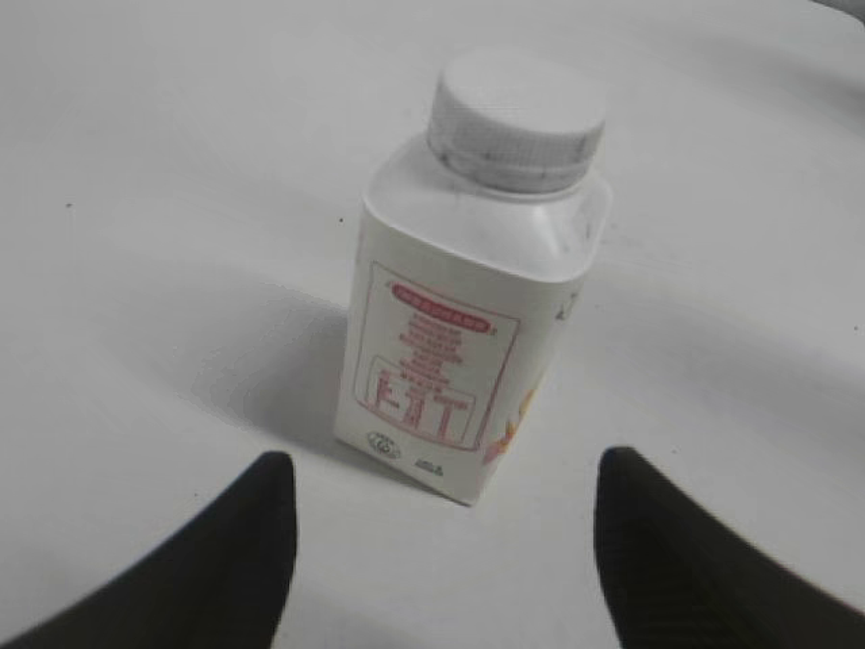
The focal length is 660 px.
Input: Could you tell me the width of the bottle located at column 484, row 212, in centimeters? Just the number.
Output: 5.4
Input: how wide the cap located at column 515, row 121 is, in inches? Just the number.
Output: 1.4
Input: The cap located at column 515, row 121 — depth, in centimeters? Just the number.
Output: 13.7
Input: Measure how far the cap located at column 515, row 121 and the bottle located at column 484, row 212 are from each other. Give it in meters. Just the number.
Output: 0.020
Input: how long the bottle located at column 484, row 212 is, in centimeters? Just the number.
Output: 12.5
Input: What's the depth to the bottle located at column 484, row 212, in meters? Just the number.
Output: 0.145
